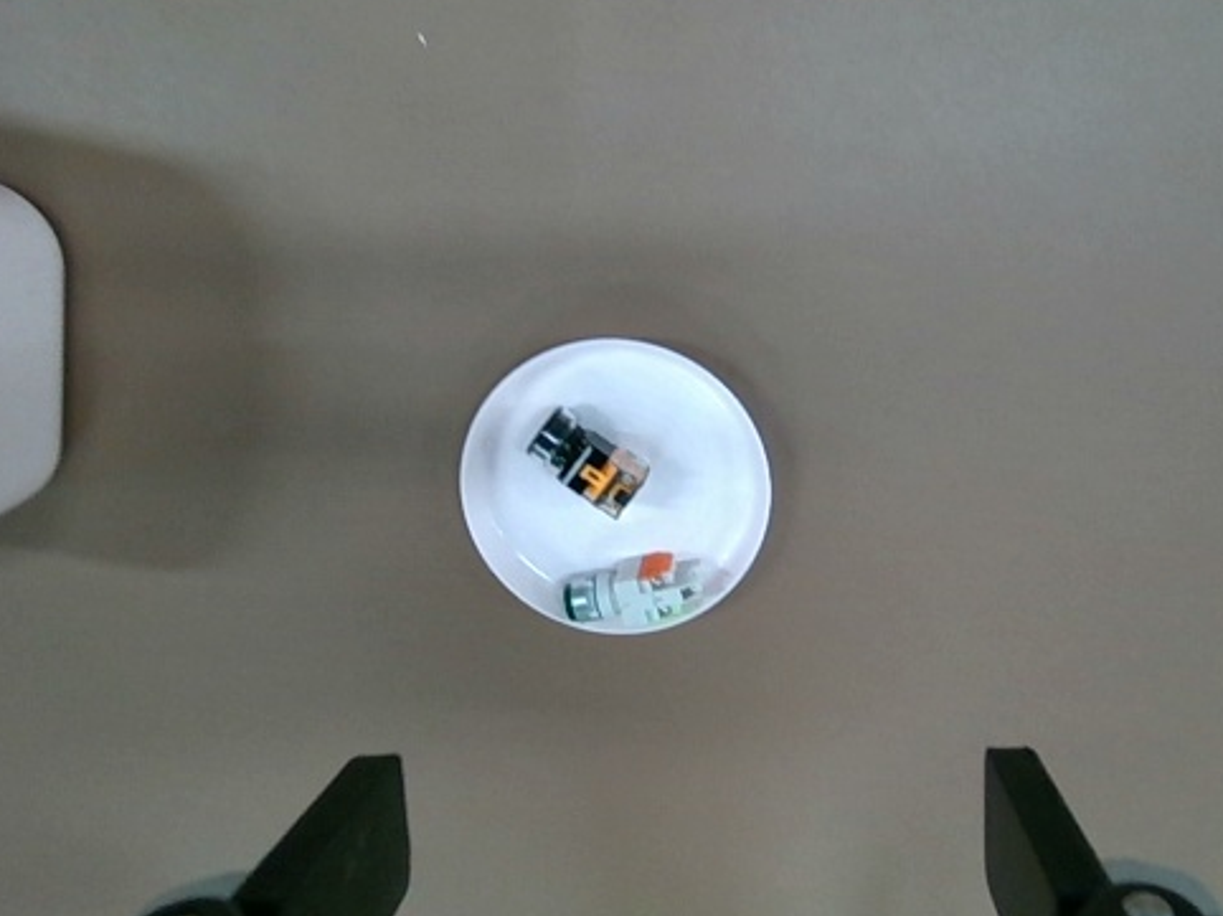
width of the white plate seen at (648,397) ... 18.2 cm
distance from camera to the white plate seen at (648,397) ... 57.7 cm
